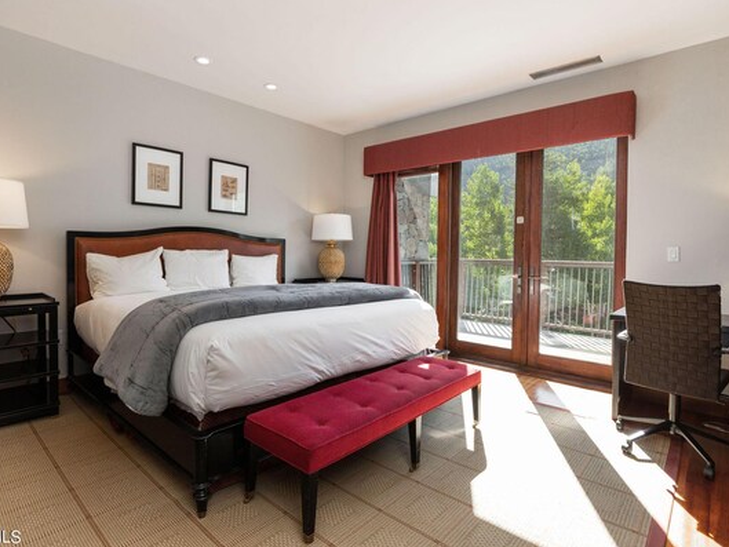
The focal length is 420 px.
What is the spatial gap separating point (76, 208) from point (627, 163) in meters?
4.45

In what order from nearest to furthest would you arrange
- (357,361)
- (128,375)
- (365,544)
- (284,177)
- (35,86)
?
(365,544) → (128,375) → (357,361) → (35,86) → (284,177)

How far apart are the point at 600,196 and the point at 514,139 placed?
2.91ft

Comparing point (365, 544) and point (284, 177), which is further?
point (284, 177)

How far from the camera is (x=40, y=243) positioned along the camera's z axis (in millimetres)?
3147

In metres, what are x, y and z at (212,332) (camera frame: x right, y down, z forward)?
(-0.69, 0.27, 1.89)

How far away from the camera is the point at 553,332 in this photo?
389 cm

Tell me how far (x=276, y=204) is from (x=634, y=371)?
373cm

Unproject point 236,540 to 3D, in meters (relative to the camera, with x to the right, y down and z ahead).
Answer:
(-0.51, 1.06, 1.65)

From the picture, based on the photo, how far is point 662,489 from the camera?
2.04 m

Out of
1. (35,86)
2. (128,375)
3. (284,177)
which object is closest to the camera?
(128,375)

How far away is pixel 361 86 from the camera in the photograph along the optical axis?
385 centimetres

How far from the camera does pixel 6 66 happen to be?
9.69 feet

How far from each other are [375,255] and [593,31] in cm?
297

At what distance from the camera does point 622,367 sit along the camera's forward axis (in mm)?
2746

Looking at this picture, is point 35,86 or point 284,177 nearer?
point 35,86

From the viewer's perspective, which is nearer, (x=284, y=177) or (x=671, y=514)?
(x=671, y=514)

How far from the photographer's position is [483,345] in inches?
170

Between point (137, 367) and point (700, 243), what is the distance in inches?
146

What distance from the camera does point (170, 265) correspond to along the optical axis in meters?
3.60

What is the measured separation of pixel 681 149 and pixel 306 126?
3711 mm

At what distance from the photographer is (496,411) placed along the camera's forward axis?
3.00 metres

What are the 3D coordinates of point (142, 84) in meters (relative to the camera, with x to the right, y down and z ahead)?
(-1.95, -1.66, 3.63)
